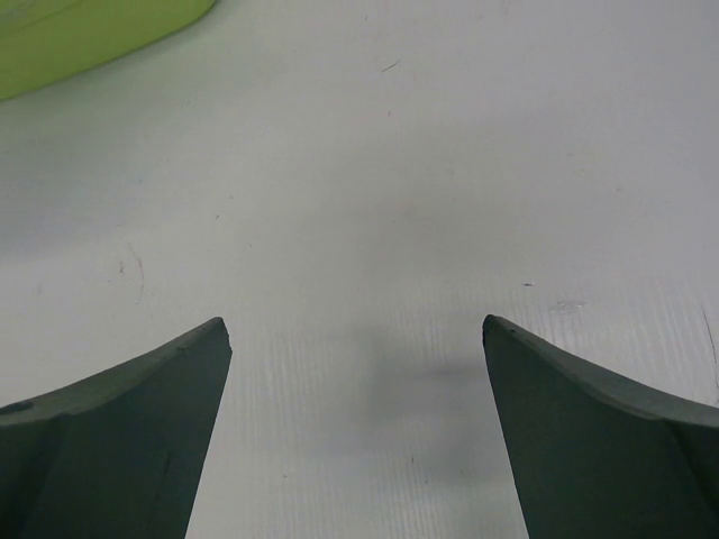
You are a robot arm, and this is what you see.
Question: how far away is the spot at pixel (351, 76) from the spot at pixel (618, 201)
In inches, please.
Answer: Roughly 7.6 in in a straight line.

Question: What is the depth value of the spot at pixel (699, 354)? In inches, please.
Answer: Depth: 8.8 in.

Question: depth from camera for the spot at pixel (201, 308)
In inches, please.
Answer: Somewhere near 11.9 in.

Question: Work out how far the spot at pixel (618, 201) is from the camera's viewpoint. In inches, please.
Answer: Around 9.7 in.

Question: Length of the straight line joining the spot at pixel (201, 308) and the spot at pixel (554, 272)? In inches, please.
Answer: 9.0 in

Question: Compute the norm of the vector from the spot at pixel (516, 100) to the spot at pixel (699, 354). In inches, please.
Answer: Estimated: 7.0 in.

Question: In this photo, does the spot at pixel (516, 100) lie less than 16 in from the point the shot was taken from?
Answer: yes

Question: Depth estimate for the spot at pixel (499, 460), please. In inches, please.
Answer: Depth: 9.4 in.

